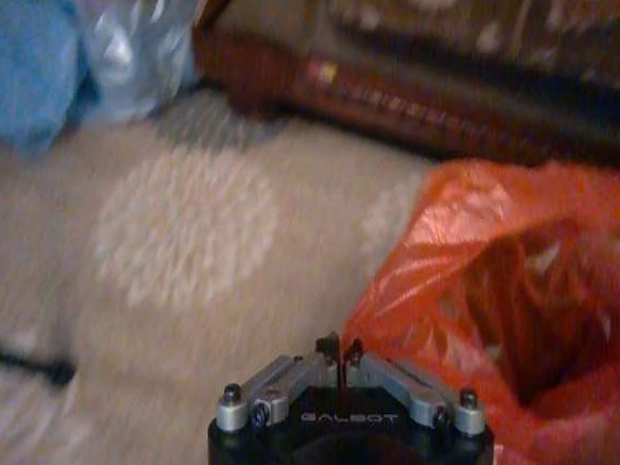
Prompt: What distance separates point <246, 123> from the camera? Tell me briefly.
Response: The distance between the lens and point <246, 123> is 862 mm.

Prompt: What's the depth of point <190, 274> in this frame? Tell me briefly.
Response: The depth of point <190, 274> is 592 mm.

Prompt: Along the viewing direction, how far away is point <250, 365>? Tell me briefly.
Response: The estimated depth of point <250, 365> from the camera is 516 mm.

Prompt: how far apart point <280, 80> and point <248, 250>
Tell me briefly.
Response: Between point <280, 80> and point <248, 250>, the distance is 302 mm.

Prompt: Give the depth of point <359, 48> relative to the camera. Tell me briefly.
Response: Point <359, 48> is at a depth of 692 mm.

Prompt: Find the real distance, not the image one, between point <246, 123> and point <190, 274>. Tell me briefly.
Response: The distance separating point <246, 123> and point <190, 274> is roughly 371 mm.

